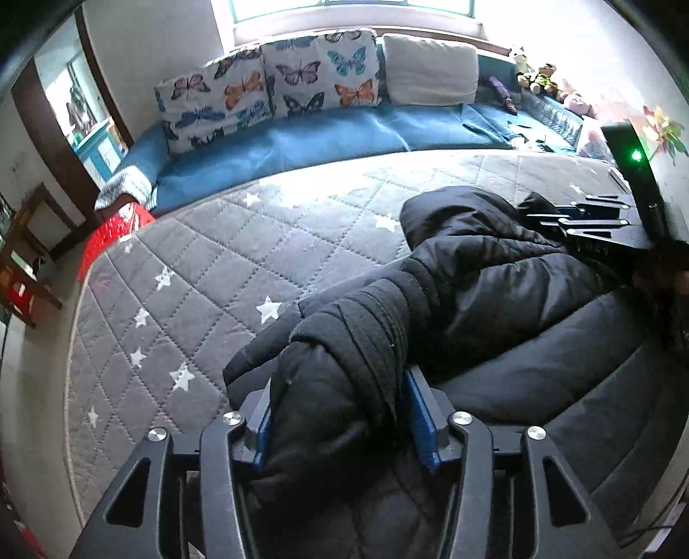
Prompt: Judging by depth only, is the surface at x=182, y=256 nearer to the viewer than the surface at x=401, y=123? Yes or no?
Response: Yes.

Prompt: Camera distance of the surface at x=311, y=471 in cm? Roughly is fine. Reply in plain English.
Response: The distance between the lens and the surface at x=311, y=471 is 9 cm.

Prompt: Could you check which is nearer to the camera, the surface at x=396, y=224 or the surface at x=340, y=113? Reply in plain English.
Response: Comparing the surface at x=396, y=224 and the surface at x=340, y=113, the smaller distance from the camera belongs to the surface at x=396, y=224.

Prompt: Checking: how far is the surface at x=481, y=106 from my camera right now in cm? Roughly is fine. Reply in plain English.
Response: From the look of it, the surface at x=481, y=106 is 124 cm from the camera.

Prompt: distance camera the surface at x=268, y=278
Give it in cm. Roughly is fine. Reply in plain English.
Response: The scene depth at the surface at x=268, y=278 is 26 cm.

